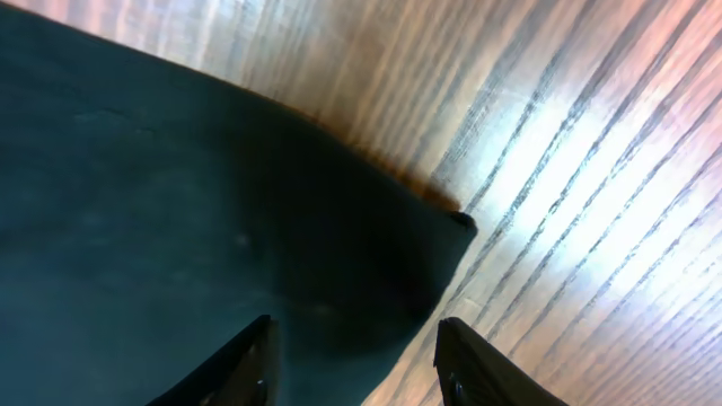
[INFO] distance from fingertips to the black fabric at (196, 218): 5.6 centimeters.
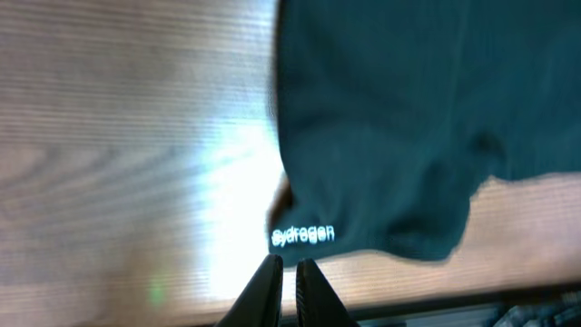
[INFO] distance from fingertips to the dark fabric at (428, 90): 14.9 centimeters.
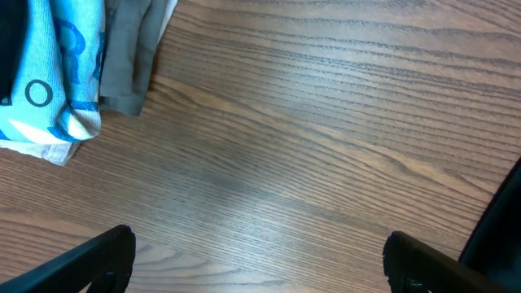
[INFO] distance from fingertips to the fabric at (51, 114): 13.3 centimeters.
